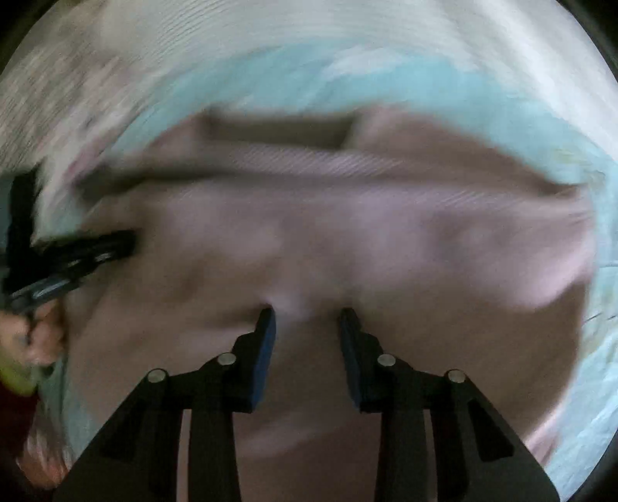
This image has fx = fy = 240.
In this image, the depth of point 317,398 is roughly 12 centimeters.
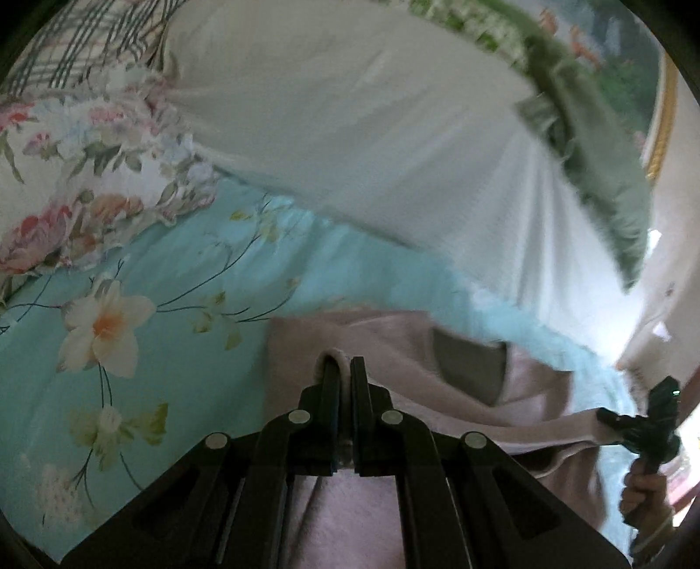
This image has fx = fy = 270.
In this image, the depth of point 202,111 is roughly 28 centimeters.
